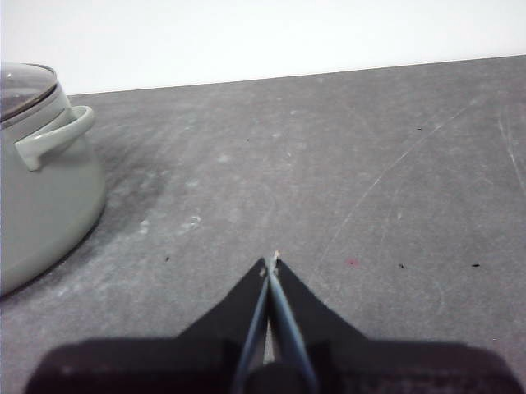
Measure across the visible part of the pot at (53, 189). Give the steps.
True size ≈ 18.2 cm
Edge pixels: (52, 71), (52, 263)
Apparent size = 263 - 71 = 192 px
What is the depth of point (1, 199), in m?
0.27
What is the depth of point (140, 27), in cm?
73.1
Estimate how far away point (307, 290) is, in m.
0.10
